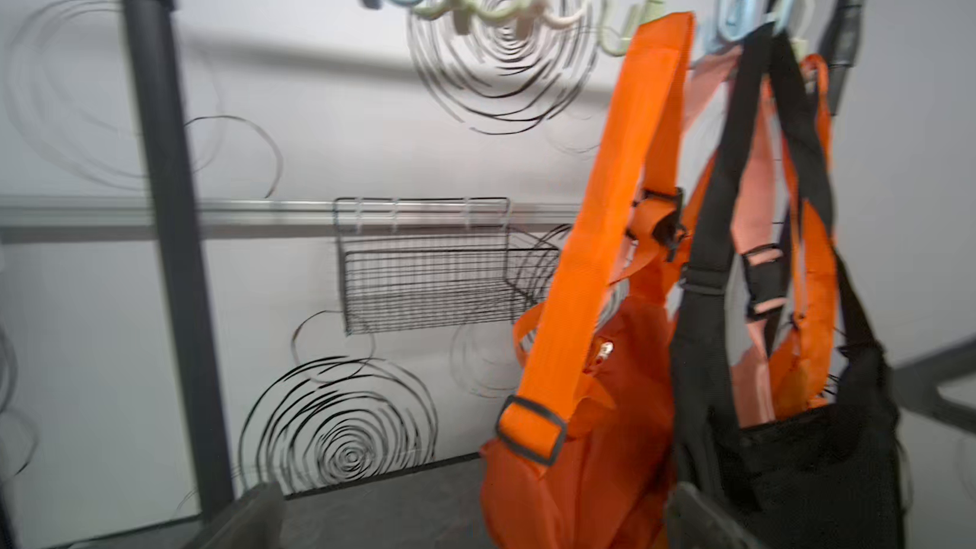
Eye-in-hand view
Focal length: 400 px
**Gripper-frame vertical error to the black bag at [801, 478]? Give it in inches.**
Down: 8.1 inches

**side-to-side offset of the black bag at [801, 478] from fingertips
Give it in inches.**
Right: 10.8 inches

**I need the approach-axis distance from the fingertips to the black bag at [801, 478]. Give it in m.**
0.161 metres

